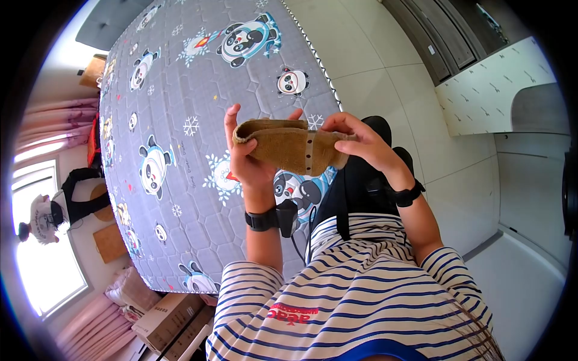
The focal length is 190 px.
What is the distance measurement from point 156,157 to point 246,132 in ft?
2.40

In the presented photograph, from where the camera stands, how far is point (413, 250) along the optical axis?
0.33 metres

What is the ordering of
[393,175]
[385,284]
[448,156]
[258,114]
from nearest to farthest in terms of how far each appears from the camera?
[385,284]
[393,175]
[258,114]
[448,156]

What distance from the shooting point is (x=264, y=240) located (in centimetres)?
34.2

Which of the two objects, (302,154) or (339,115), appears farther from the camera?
(302,154)

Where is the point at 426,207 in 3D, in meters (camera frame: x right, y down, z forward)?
(0.253, 0.027, 0.291)

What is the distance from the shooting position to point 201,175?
2.107 ft

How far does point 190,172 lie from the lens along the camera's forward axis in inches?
25.53

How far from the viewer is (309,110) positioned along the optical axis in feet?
1.75

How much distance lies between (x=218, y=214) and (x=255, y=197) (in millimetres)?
429

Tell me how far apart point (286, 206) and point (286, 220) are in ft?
0.08

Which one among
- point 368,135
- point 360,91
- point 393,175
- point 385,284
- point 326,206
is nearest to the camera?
point 385,284

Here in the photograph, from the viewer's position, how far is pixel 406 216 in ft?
1.03

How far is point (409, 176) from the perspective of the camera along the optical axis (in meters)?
0.28

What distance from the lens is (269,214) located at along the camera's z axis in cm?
32.9

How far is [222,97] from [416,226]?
0.70 meters

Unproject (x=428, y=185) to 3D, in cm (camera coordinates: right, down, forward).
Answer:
(85.4, -4.9, 95.8)

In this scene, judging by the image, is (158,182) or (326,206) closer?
(326,206)

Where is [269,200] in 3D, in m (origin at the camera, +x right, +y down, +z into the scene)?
(-0.045, 0.011, 0.324)

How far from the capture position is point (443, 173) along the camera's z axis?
906mm

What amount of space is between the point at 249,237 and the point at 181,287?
82.5cm

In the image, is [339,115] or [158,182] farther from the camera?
[158,182]

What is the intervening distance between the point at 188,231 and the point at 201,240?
75 mm
